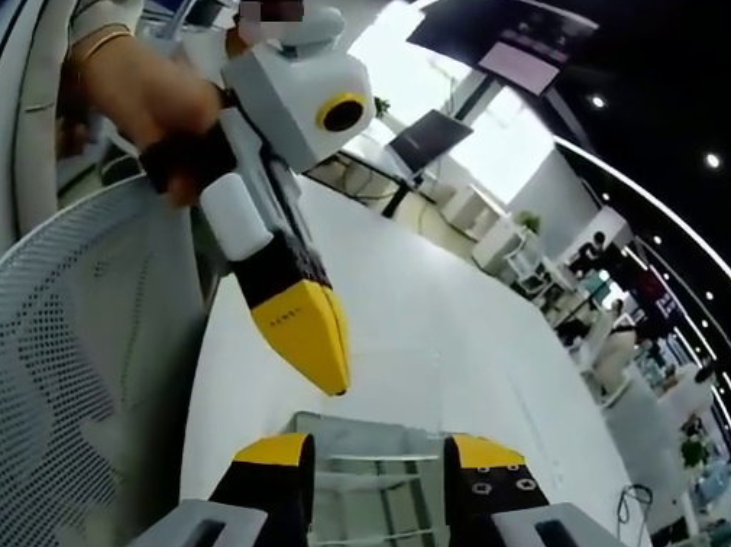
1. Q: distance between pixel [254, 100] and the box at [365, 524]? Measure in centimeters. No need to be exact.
32 cm
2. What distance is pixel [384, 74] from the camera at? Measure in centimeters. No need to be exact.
Around 392 cm.
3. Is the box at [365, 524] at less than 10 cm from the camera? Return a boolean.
False
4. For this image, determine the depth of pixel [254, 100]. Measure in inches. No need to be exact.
Around 5 in.
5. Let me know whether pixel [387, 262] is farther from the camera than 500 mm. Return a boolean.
True
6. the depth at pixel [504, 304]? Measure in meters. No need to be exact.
Estimated at 0.91 m.
